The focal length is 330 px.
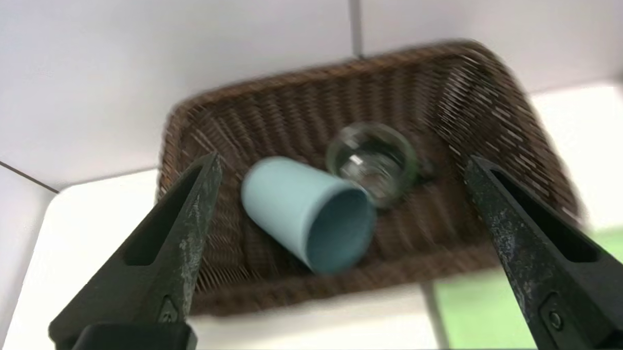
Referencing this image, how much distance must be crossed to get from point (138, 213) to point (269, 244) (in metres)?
0.174

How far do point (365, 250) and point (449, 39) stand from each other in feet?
0.687

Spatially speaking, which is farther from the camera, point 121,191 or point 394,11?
point 121,191

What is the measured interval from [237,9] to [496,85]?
21.6 centimetres

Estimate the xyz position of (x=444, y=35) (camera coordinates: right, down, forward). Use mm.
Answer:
(119, -125, 294)

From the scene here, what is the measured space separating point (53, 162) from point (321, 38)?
339 millimetres

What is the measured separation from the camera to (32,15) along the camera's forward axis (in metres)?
0.239

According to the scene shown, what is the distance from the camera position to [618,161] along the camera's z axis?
1.053 feet

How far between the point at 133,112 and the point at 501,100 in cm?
33.7

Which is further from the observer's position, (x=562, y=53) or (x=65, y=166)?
(x=65, y=166)

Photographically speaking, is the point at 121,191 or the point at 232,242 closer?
the point at 232,242

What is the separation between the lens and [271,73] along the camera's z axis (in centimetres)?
30.8

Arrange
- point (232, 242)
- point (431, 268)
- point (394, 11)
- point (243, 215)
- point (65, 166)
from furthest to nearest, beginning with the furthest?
point (65, 166) → point (243, 215) → point (232, 242) → point (394, 11) → point (431, 268)

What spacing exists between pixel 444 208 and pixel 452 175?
3.7cm

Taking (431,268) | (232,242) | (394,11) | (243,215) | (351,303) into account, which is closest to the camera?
(431,268)

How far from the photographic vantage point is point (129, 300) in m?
0.066

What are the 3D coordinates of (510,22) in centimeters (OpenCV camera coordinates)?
(17.7, -13.6, 28.9)

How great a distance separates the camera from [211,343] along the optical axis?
0.305 metres

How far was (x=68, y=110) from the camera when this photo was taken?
31.8cm

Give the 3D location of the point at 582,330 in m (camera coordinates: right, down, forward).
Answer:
(0.056, 0.032, 0.067)

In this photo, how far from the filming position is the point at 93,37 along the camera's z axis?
10.13 inches

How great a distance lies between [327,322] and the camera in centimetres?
29.7

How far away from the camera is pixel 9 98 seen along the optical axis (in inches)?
11.81
